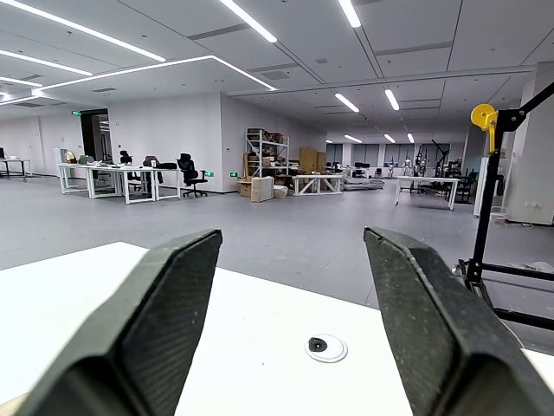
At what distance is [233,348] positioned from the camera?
1.139ft

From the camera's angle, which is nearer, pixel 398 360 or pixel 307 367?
pixel 398 360

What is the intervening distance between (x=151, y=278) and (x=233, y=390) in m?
0.283

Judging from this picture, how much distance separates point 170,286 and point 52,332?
456 millimetres

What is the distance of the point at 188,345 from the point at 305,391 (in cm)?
26.3

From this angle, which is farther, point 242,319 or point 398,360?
point 242,319

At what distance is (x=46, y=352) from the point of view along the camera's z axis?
13.14 inches

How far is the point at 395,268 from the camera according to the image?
0.075 metres

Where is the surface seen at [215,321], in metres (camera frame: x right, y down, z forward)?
(-0.112, 0.155, 0.403)

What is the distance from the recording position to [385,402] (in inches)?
10.84

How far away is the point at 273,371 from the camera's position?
31.3cm

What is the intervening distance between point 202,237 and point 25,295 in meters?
0.598

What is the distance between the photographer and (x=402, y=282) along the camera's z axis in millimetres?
72

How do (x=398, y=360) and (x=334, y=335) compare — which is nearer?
(x=398, y=360)

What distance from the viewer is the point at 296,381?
0.299 metres

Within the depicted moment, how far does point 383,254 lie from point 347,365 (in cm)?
29.8

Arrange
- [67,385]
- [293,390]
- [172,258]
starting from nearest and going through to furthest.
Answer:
[67,385]
[172,258]
[293,390]

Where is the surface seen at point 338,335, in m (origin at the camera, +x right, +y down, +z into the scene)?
(0.072, 0.165, 0.377)

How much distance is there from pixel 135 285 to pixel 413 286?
0.067 metres

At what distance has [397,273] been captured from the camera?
0.241ft

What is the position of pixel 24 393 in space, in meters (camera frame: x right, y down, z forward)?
(-0.281, 0.184, 0.271)

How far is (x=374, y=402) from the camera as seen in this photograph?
27.5 centimetres

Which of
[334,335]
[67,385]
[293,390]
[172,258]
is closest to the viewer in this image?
[67,385]
